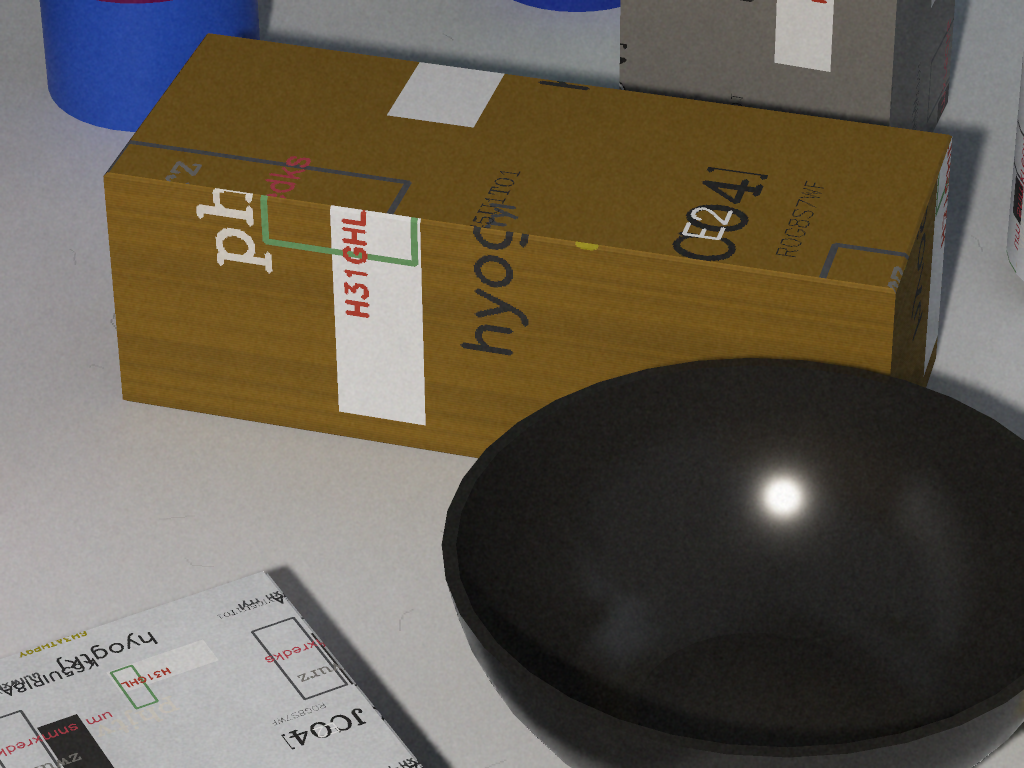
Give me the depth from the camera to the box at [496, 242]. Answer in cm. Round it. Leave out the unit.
80

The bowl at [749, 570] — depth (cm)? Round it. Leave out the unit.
79

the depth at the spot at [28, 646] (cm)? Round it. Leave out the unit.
78

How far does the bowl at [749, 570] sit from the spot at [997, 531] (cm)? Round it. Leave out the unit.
6

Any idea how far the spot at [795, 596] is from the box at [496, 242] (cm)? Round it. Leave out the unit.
11

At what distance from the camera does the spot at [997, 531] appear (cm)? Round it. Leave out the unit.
76

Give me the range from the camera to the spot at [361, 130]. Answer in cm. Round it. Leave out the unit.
84

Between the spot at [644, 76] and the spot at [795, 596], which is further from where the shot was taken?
spot at [644, 76]

